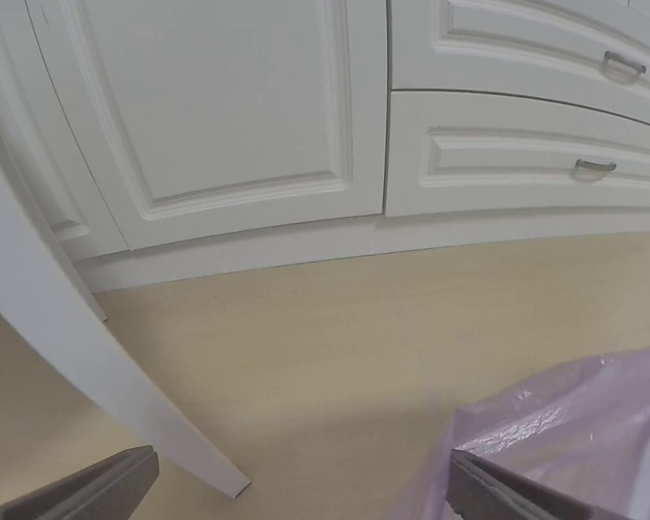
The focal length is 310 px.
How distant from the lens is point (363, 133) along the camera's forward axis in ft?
1.265

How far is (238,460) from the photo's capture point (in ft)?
0.883

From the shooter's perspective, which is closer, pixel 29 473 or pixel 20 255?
pixel 20 255

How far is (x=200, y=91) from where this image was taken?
32.0cm

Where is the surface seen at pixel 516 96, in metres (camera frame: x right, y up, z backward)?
(0.266, 0.231, -0.371)

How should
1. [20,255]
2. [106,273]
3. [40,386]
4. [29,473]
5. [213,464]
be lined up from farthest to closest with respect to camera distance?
1. [106,273]
2. [40,386]
3. [29,473]
4. [213,464]
5. [20,255]

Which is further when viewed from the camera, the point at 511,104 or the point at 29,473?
the point at 511,104

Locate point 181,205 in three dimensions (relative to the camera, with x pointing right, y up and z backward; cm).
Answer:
(-20.2, 8.2, -40.9)

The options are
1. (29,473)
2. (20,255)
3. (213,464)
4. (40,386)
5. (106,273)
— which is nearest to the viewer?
(20,255)

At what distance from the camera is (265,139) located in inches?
14.63

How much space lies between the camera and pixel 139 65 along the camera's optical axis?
0.285 metres

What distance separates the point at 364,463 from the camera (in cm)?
26.6

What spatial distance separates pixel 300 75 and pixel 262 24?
71mm

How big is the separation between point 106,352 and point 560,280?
2.015ft

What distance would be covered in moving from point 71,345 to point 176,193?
1.151ft

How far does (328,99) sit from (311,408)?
0.361 metres

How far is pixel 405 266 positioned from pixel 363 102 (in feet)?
0.856

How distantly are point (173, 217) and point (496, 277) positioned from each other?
0.511 m

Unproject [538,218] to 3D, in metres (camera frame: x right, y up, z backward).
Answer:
(0.399, 0.087, -0.520)

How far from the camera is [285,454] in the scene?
10.83 inches

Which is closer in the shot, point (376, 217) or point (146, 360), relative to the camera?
point (146, 360)

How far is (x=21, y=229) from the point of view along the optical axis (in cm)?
6.4

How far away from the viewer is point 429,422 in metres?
0.298
